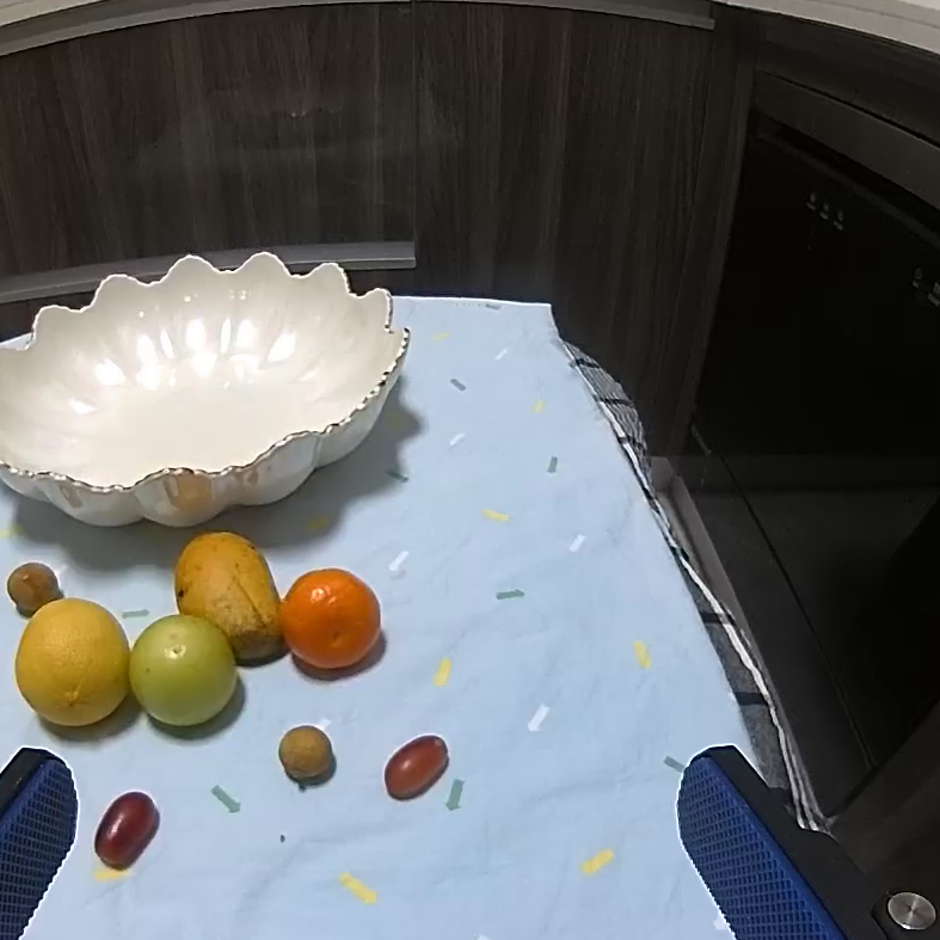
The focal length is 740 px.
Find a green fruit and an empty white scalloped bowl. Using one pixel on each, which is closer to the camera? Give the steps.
Green fruit: pixel (184, 669), depth: about 29.4 cm
Empty white scalloped bowl: pixel (188, 410), depth: about 49.6 cm
Depths: 29.4 < 49.6
Answer: green fruit
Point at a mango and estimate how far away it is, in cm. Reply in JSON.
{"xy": [229, 595], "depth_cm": 33.6}
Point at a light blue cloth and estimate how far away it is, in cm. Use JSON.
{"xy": [427, 911], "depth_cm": 24.9}
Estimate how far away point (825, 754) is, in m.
0.655
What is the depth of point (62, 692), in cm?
28.6
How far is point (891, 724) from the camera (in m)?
0.554
